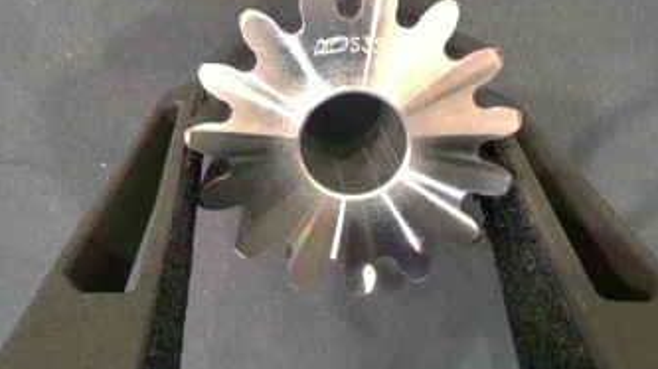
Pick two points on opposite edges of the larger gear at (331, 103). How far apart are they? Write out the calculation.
Actual size ~ 4.4 cm
Edge pixels: (268, 16), (432, 241)
Size in pixels = sqrt((432 - 268)**2 + (241 - 16)**2) = 278 px
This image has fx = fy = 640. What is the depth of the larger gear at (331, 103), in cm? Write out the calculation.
Depth = focal length * actual size / size in pixels = 640 * 4.4 / 278 = 10.1 cm
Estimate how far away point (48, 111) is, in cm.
14.6
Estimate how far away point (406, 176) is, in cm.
10.0
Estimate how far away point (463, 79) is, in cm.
9.8
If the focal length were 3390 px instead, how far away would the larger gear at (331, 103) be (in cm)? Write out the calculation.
Depth = focal length * actual size / size in pixels = 3390 * 4.4 / 278 = 53.7 cm
